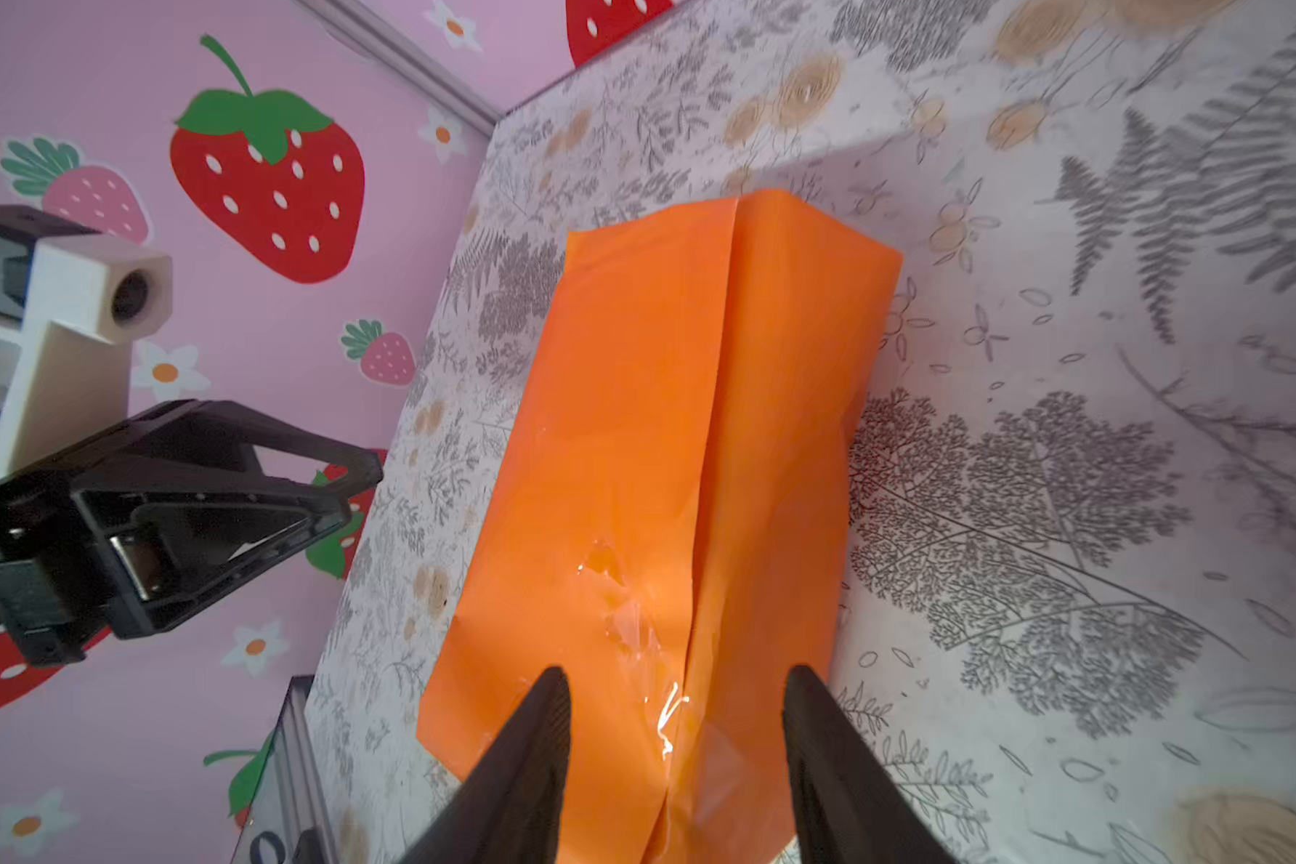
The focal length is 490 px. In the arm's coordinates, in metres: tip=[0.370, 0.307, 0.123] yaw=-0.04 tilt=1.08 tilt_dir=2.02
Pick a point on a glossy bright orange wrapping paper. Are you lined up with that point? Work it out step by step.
Glossy bright orange wrapping paper: pixel (658, 570)
Going straight down, the gripper lands at: (888, 682)
Offset right in the picture ≈ -0.031 m
Offset up in the picture ≈ 0.029 m
Picture right, in the arm's axes = (cos(yaw), sin(yaw)) = (cos(-0.04), sin(-0.04)) = (0.999, -0.040)
Picture up, in the arm's axes = (-sin(yaw), cos(yaw)) = (0.040, 0.999)
Move = offset right × picture right + offset up × picture up = -0.031 × (0.999, -0.040) + 0.029 × (0.040, 0.999) = (-0.030, 0.030) m
Goal = tip + move = (0.370, 0.307) + (-0.030, 0.030) = (0.340, 0.337) m
Length of the move = √((-0.030)² + 0.030²) = 0.042 m
Lined up (within 0.02 m)? 0.042 ≥ 0.02, so no
